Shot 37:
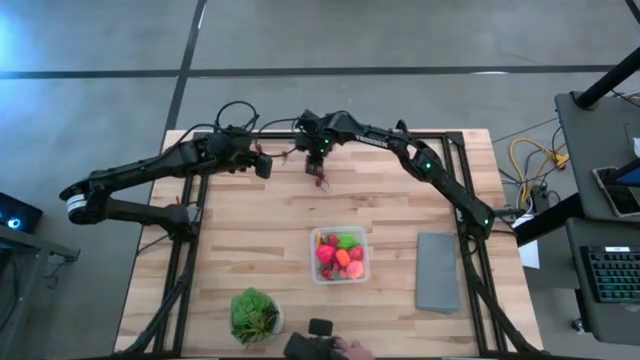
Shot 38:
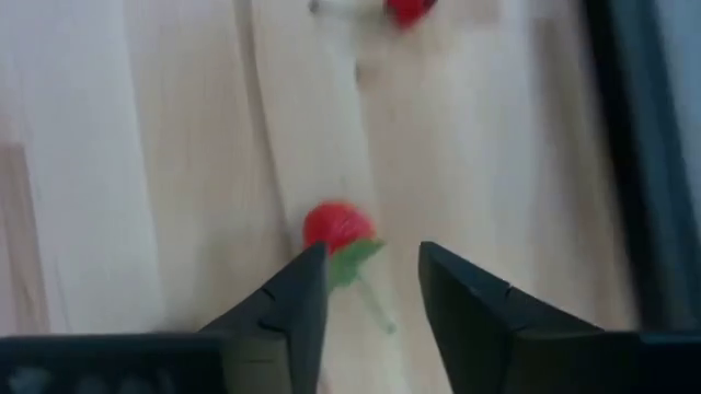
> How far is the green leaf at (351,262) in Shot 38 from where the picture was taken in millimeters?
137
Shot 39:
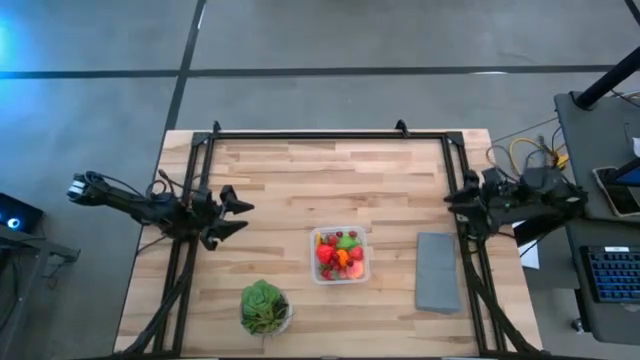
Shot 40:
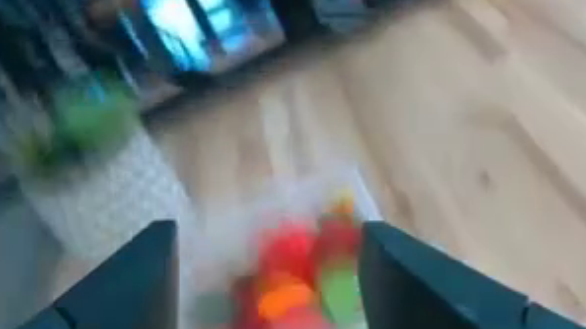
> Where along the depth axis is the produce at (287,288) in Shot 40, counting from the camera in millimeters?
429
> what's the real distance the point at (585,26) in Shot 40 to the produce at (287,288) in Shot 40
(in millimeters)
396
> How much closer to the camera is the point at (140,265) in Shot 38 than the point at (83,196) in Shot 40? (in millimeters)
432
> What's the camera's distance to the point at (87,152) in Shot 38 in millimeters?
139
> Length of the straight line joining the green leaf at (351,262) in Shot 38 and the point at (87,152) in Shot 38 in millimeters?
112
